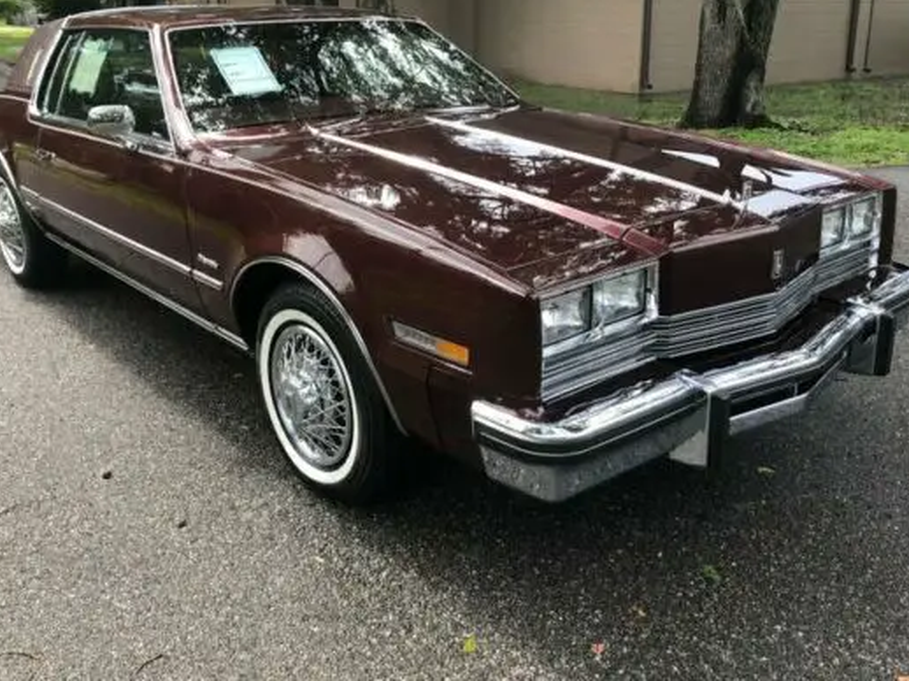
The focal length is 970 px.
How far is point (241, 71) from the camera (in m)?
3.982
